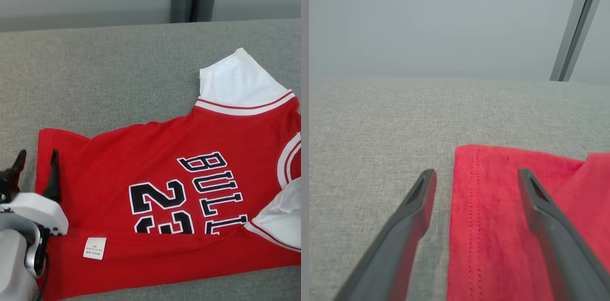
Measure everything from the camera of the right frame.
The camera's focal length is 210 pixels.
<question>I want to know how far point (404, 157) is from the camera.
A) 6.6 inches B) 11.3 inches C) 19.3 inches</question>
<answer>A</answer>
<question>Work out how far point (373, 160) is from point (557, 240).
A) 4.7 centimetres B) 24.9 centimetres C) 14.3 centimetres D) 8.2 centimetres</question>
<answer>C</answer>
